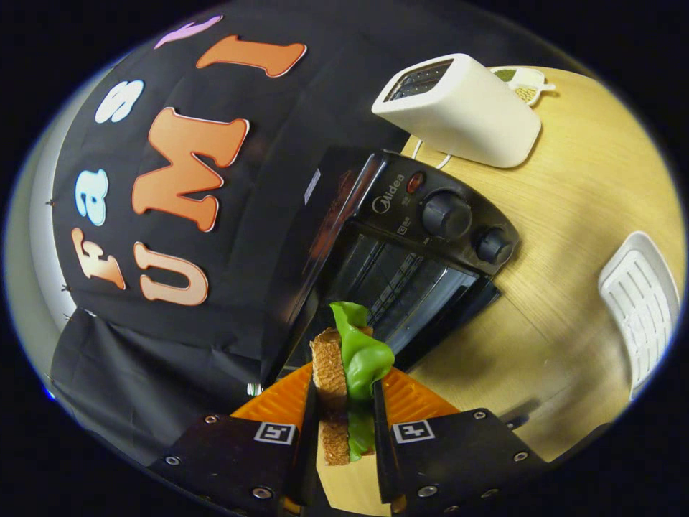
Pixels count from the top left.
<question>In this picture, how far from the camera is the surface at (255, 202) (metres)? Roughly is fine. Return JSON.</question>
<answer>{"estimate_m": 0.57}</answer>
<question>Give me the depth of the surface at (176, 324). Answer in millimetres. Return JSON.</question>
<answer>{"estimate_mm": 769}</answer>
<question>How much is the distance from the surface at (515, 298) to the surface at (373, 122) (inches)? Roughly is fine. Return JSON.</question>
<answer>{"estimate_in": 21}</answer>
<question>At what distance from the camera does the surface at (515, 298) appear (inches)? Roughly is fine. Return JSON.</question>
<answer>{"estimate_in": 8}</answer>
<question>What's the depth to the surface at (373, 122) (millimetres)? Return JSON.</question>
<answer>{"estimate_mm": 492}</answer>
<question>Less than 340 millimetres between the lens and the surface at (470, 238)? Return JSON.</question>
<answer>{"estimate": true}</answer>
